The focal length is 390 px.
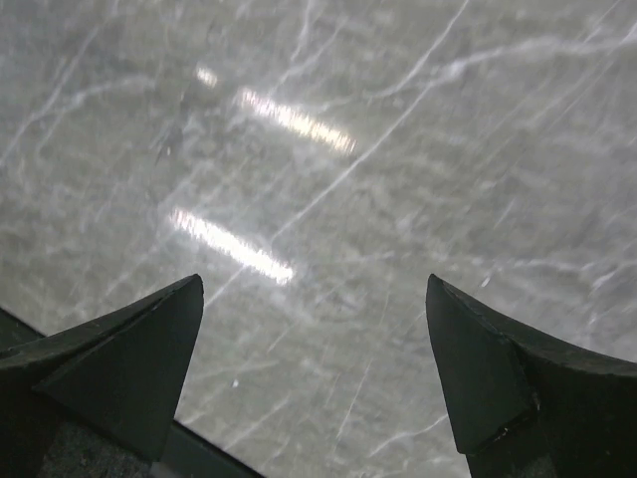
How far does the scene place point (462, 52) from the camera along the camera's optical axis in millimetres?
334

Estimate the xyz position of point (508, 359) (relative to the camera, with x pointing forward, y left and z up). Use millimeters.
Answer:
(81, -38, -26)

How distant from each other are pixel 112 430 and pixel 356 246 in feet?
0.944

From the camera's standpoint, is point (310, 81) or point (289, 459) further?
point (289, 459)

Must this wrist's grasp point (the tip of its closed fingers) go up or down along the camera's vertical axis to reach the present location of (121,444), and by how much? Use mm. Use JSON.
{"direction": "down", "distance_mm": 31}

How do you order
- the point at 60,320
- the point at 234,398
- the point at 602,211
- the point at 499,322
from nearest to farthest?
1. the point at 499,322
2. the point at 602,211
3. the point at 234,398
4. the point at 60,320

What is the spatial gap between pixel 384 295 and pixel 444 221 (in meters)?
0.086

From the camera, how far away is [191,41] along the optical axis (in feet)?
1.258

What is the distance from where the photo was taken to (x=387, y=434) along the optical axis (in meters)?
0.369

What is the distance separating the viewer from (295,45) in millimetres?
363

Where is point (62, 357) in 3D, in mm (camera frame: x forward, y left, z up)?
(74, 51, -23)

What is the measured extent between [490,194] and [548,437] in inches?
11.68

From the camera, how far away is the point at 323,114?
0.361 m

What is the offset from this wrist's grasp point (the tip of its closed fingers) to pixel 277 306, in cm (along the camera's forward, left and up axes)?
(23.4, 4.3, -4.9)

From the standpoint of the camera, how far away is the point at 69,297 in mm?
433

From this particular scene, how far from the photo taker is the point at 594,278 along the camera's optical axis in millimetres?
324

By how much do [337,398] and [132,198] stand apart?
29.2 centimetres

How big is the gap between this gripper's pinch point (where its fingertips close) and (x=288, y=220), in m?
0.231

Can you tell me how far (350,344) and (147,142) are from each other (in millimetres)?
288

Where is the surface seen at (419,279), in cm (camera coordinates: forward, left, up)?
(35.4, -8.4, -3.8)

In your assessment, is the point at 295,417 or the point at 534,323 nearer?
the point at 534,323

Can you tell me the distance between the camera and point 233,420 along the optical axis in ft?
1.317

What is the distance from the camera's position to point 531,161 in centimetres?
32.8

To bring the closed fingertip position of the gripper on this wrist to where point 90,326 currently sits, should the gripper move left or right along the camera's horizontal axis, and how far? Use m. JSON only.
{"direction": "left", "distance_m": 0.053}

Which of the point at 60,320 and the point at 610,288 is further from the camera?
the point at 60,320

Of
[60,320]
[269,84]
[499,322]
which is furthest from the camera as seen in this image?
[60,320]

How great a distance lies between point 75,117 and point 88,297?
19.6 cm
